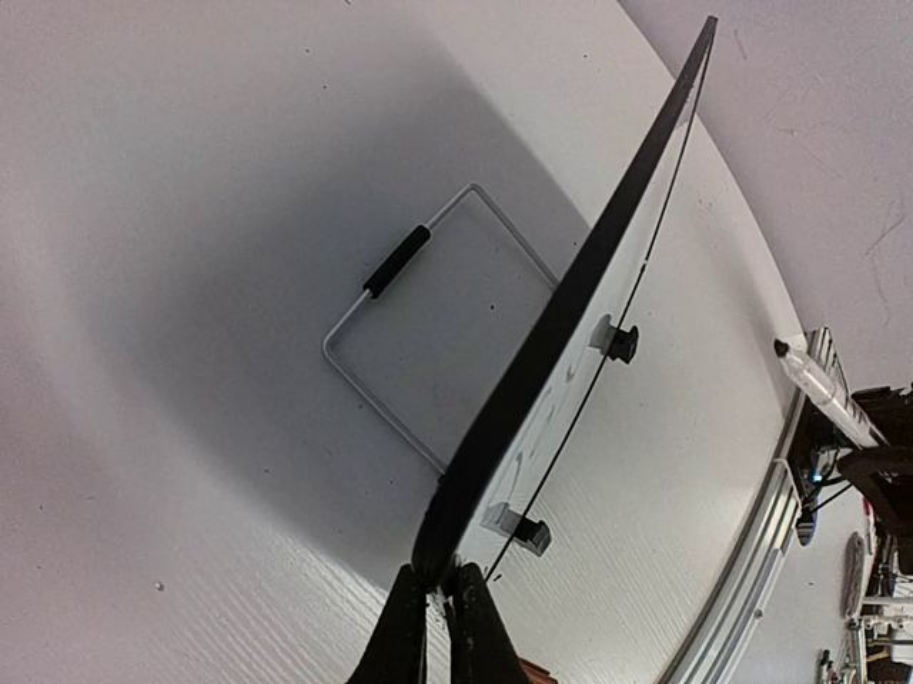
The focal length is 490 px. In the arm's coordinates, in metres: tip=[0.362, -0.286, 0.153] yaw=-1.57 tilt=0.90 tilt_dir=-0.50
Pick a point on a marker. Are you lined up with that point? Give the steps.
Marker: pixel (825, 392)
Spot straight below the gripper: (289, 521)
Gap right in the image: about 0.101 m
Gap up in the image: about 0.039 m
Image right, in the arm's axes = (cos(yaw), sin(yaw)) = (cos(-1.57), sin(-1.57)) = (0.001, -1.000)
Image up, in the arm's axes = (-sin(yaw), cos(yaw)) = (1.000, 0.001)
Move = gap right * image right + gap up * image up = 0.101 * (0.001, -1.000) + 0.039 * (1.000, 0.001) = (0.039, -0.101) m
New position = tip + move = (0.362, -0.286) + (0.039, -0.101) = (0.401, -0.387) m
Distance to move = sqrt(0.039^2 + (-0.101)^2) = 0.108 m
Lined up (within 0.02 m)? 0.108 >= 0.02, so no
